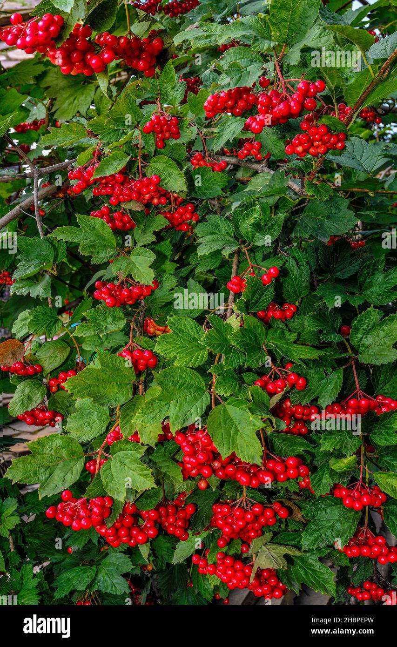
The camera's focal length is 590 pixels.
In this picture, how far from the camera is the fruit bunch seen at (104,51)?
51.6 centimetres

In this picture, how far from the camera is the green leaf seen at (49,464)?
54.8 centimetres

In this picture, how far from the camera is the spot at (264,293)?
50.7 centimetres

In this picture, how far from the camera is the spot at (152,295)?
59.3 centimetres

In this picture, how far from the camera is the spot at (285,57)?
48.5 centimetres

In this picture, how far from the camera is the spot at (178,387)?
48.8 centimetres

